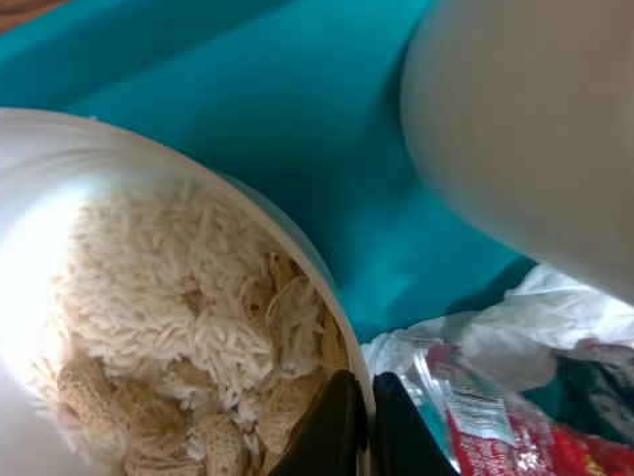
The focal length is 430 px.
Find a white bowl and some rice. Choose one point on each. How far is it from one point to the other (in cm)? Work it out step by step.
White bowl: at (24, 157), depth ≈ 9.2 cm
Rice: at (162, 283), depth ≈ 10.5 cm
Gap across the image ≈ 3.7 cm
Depth gap = 10.5 − 9.2 = 1.3 cm
Total distance = √(gap across the image² + depth gap²) = √(3.7² + 1.3²) = 3.9 cm
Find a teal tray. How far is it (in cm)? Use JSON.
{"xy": [251, 79], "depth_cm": 10.7}
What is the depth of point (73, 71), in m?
0.102
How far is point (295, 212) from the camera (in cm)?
11.7
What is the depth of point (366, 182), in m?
0.115
